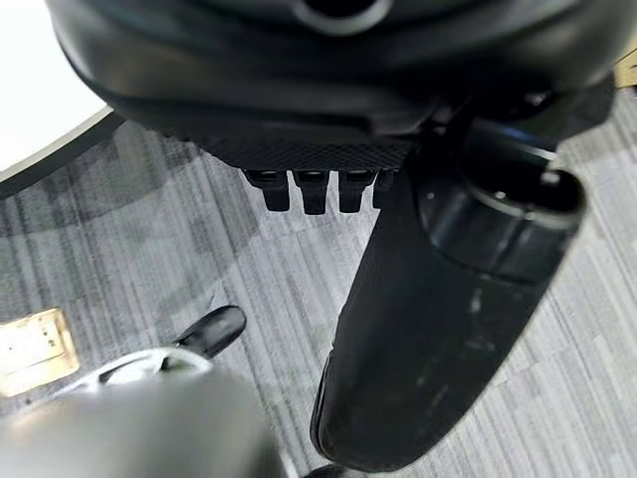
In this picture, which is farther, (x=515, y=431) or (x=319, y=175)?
(x=515, y=431)

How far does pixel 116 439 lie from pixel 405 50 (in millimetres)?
161

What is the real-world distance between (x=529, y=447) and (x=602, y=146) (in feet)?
3.223

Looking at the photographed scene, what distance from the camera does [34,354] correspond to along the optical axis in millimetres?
503

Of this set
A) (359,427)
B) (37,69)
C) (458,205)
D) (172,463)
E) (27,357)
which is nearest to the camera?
(458,205)

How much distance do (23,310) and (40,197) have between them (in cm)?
20.2

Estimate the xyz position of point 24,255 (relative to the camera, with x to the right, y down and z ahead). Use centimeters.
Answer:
(-54.6, 0.4, 52.4)

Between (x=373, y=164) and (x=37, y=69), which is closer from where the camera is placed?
(x=373, y=164)

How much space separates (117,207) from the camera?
1.882 ft

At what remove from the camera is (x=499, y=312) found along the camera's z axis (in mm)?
45

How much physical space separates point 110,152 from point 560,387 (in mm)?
1128

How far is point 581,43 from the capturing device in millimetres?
41

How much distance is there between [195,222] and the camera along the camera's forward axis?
0.604 m

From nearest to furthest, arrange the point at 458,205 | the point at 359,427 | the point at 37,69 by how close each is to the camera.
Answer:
the point at 458,205
the point at 359,427
the point at 37,69

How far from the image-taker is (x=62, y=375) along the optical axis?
508 mm

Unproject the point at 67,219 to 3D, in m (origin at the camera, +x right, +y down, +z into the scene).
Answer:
(-0.490, -0.061, 0.550)

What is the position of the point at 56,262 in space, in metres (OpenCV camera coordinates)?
(-0.496, 0.017, 0.535)

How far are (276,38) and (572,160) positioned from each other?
1.214 m

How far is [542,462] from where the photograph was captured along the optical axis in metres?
0.683

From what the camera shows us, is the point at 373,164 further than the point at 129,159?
No

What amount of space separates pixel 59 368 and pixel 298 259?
452mm

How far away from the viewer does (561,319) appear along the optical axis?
78.5cm

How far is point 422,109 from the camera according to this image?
5.0 centimetres
